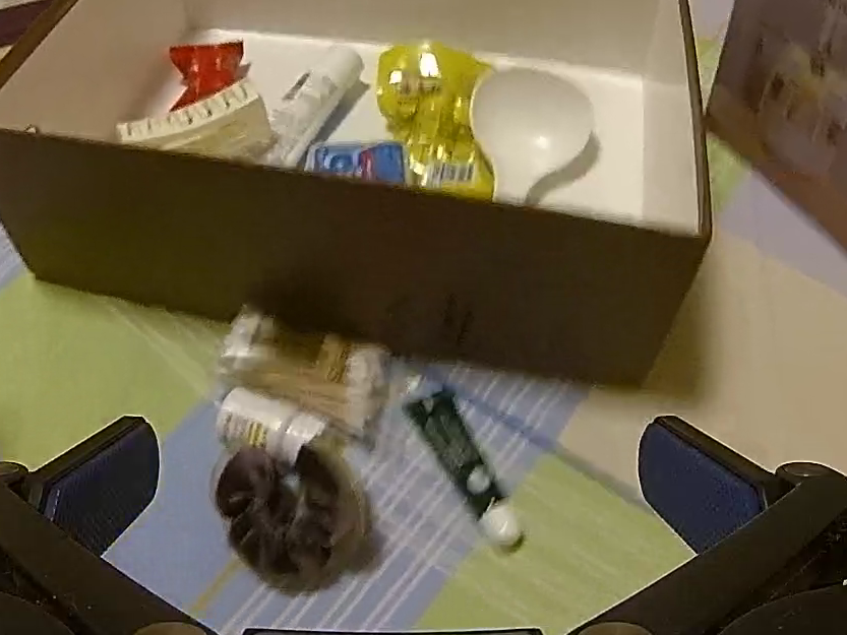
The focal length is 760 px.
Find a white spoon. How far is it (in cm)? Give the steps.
Location: (532, 118)
Opposite edges: (481, 146), (591, 108)
Span in pixels = √((591 - 481)² + (146 - 108)²) = 116 px
Real span ≈ 7.1 cm
Distance from the camera = focal length · real span / span in pixels = 760 · 7.1 / 116 = 46.5 cm
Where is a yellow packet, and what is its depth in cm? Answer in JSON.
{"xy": [424, 80], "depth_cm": 45.8}
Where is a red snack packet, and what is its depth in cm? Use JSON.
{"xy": [209, 67], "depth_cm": 48.0}
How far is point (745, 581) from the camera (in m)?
0.065
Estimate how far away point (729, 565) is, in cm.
6.8
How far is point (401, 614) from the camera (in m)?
0.288
